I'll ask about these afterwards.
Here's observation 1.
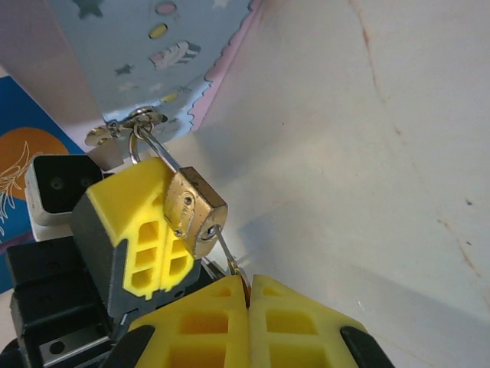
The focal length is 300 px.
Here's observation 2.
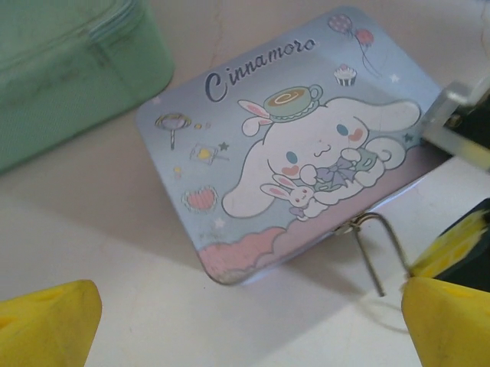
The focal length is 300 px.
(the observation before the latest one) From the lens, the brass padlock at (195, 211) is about four inches away.
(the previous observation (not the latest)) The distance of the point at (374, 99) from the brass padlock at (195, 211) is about three inches.
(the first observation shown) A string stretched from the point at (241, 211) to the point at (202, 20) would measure six inches.
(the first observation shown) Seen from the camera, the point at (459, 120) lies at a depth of two inches.
